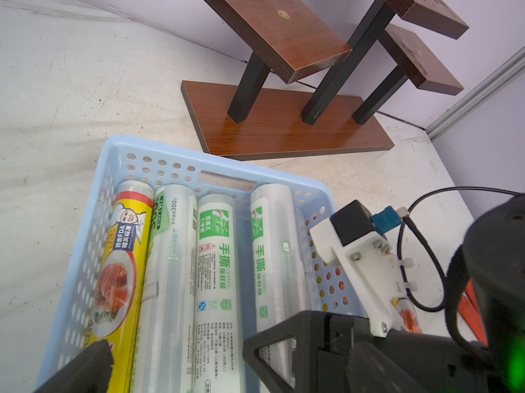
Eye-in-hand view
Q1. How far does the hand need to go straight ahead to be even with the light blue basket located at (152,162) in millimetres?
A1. 183 mm

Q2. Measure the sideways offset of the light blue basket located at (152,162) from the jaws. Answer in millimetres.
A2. 82 mm to the left

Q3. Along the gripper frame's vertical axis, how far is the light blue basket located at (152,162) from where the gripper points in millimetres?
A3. 21 mm up

